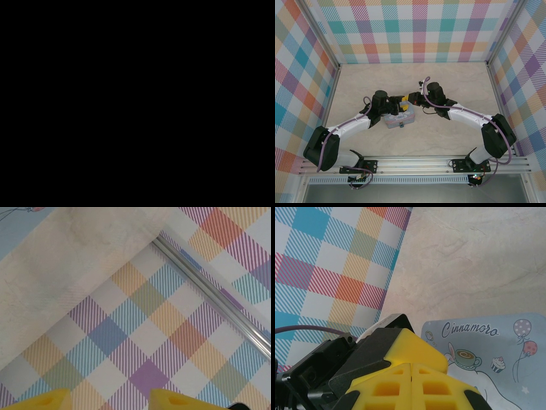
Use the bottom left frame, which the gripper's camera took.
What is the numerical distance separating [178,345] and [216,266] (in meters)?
0.262

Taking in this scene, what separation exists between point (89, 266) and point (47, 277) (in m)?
0.133

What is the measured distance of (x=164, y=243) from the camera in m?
0.847

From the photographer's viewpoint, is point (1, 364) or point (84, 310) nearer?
point (1, 364)

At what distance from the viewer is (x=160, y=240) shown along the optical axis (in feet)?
2.778

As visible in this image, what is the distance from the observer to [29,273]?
32.5 cm

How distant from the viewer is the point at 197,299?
0.860 m

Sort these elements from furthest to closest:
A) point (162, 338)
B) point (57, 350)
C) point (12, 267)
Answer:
point (162, 338)
point (57, 350)
point (12, 267)

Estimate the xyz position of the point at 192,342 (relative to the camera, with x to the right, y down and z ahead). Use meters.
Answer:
(0.177, 0.107, 0.819)

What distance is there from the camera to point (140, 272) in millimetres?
842

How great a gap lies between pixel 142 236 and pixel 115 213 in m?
0.273

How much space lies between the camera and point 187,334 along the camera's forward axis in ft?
2.700

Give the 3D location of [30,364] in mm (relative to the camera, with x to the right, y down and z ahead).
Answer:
(-301, 159, 696)

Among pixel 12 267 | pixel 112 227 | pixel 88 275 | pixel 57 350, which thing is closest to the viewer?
pixel 12 267

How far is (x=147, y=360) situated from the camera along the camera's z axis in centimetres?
77.5

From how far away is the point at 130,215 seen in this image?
1.509 feet

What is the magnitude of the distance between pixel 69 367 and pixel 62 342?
7.4 centimetres

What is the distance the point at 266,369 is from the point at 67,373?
0.619 m

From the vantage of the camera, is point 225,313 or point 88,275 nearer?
point 88,275

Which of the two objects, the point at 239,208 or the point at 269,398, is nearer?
the point at 239,208

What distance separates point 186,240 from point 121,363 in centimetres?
41.8

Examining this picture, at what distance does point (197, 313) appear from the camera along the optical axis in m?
0.848

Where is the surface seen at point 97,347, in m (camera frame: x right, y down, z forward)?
(-0.115, 0.115, 0.752)
